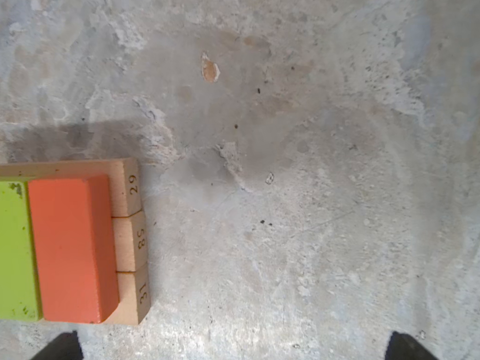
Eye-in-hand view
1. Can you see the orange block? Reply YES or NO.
YES.
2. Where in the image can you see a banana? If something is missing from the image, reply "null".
null
